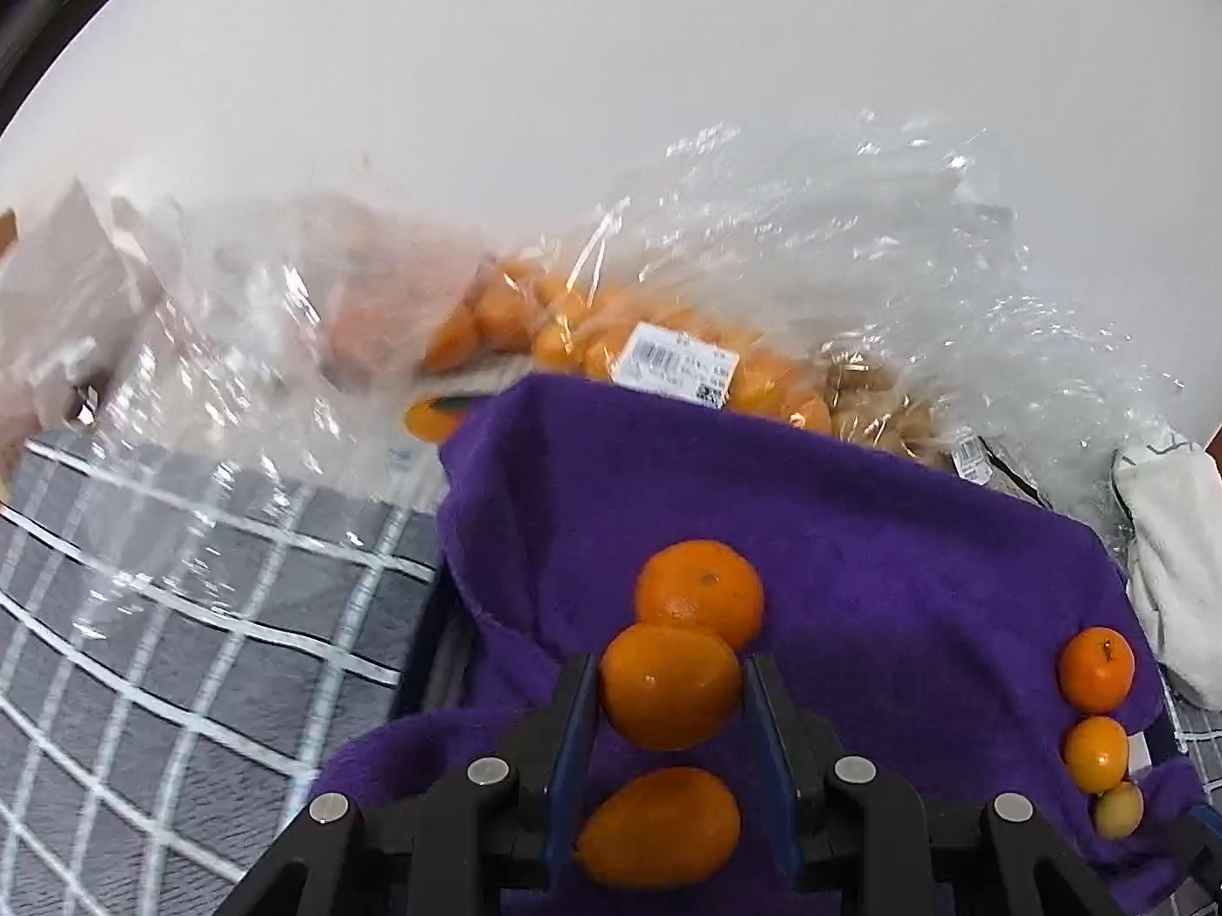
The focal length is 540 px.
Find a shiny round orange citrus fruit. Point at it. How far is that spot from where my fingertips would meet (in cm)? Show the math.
Where the fingertips would meet: at (668, 671), depth ~ 13.1 cm
Shiny round orange citrus fruit: at (694, 582), depth ~ 16.3 cm
Forward = object depth - fingertip depth = 16.3 - 13.1 = 3.2 cm
Right of the fingertips ~ 0.8 cm
Down from the fingertips ~ -1.9 cm
Total distance = sqrt(forward**2 + right**2 + down**2) = sqrt(3.2**2 + 0.8**2 + (-1.9)**2) = 3.8 cm
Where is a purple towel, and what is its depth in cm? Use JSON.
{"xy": [922, 598], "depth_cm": 22.4}
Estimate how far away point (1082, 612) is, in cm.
23.2
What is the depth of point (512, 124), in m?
0.256
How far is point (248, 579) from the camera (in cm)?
15.0
